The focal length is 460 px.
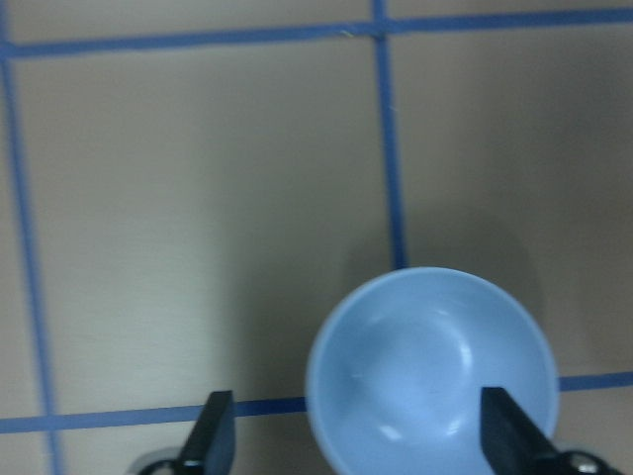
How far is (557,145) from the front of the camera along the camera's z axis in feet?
1.01

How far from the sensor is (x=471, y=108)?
12.05 inches

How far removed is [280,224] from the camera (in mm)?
306

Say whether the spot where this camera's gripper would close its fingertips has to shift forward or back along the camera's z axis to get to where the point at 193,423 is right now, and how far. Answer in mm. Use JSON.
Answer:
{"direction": "back", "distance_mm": 34}

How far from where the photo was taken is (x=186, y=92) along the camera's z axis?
0.30 metres

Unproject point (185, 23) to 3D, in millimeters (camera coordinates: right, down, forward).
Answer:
(-88, -143, 303)

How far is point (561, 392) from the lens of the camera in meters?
0.31

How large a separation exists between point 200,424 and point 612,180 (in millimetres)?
308

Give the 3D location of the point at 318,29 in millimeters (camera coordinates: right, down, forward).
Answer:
(0, -139, 304)

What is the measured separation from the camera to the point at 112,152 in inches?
11.96

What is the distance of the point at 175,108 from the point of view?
303 mm

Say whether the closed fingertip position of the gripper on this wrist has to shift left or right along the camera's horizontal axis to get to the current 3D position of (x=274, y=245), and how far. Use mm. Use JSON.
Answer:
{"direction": "left", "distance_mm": 42}

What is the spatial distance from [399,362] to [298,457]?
9.4cm

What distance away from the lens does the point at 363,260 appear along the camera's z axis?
12.13 inches

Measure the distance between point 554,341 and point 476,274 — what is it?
0.07 m

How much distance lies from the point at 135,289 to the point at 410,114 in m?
0.22

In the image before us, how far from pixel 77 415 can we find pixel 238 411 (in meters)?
0.11

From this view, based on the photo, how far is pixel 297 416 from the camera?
310 mm

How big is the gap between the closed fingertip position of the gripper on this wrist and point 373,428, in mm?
146

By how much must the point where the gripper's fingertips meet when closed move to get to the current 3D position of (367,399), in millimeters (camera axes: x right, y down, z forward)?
(19, 47, 140)

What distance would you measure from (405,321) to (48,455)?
0.26 metres

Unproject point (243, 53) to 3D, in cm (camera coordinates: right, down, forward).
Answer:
(-5.0, -12.3, 30.3)
